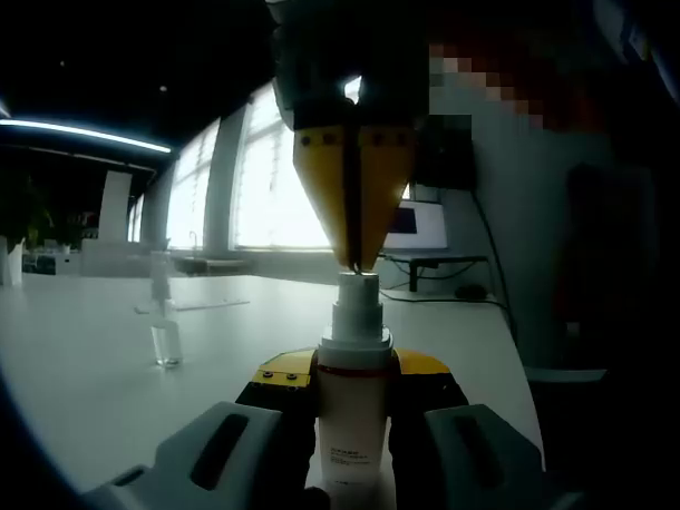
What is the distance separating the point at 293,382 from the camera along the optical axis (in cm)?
7.5

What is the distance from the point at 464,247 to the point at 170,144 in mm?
4391

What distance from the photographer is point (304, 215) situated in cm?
171.0

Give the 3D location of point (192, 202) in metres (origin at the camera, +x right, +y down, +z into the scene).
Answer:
(-2.071, -0.727, 2.810)

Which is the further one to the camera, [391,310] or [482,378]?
[391,310]

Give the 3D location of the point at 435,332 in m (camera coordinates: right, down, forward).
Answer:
(0.157, 0.129, 0.357)

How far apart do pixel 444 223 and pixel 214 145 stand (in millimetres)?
2978

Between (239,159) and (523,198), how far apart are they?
2.473m

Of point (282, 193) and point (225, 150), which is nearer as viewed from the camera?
point (282, 193)

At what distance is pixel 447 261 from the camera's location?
2.555ft

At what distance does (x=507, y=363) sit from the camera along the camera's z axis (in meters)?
0.204

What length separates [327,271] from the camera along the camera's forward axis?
61.14 inches

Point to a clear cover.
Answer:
(165,336)

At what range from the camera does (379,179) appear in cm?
7.6

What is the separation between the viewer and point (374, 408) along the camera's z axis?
0.259 ft

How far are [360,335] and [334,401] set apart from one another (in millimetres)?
29

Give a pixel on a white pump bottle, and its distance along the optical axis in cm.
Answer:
(352,421), 8.1 cm

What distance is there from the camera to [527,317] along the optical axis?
0.749 meters
